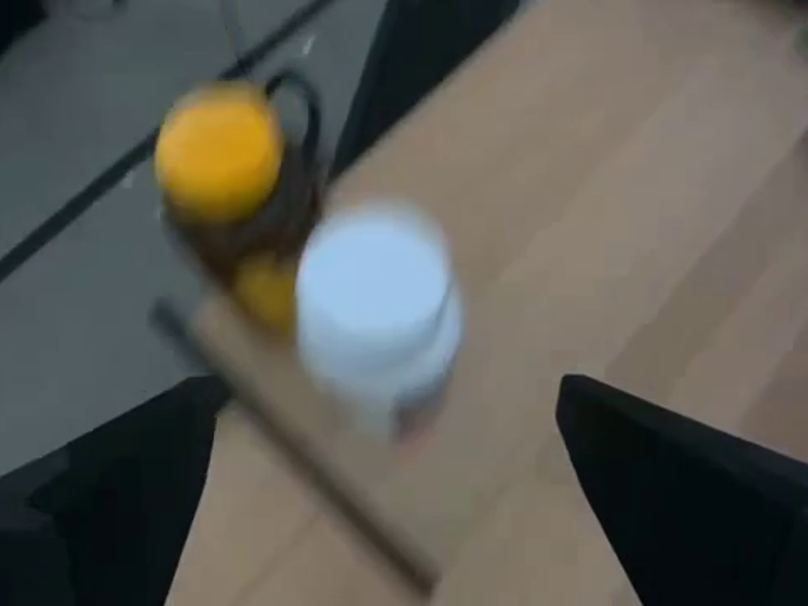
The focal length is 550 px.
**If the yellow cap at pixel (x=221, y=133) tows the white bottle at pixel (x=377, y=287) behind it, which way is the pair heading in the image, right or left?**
left

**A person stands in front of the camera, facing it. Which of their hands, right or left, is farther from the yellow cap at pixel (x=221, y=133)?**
left

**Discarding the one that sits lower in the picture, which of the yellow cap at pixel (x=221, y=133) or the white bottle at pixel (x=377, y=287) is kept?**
the yellow cap

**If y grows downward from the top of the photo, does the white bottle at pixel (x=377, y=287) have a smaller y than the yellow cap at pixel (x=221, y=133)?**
no

